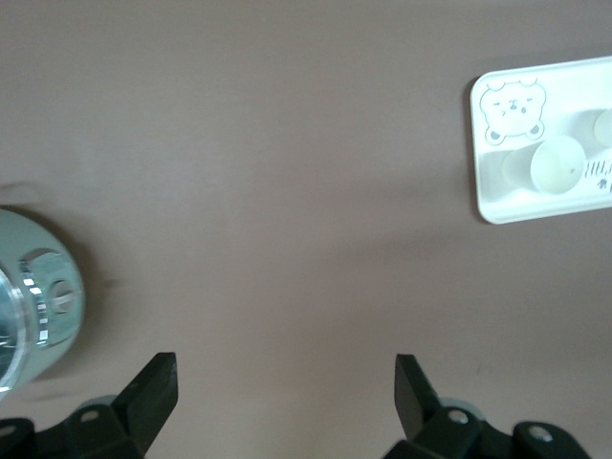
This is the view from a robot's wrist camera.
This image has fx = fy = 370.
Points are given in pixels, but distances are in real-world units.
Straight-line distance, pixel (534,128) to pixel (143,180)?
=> 58.2cm
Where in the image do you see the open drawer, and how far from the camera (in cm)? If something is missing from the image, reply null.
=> null
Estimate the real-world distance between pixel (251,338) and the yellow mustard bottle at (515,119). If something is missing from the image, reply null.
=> null
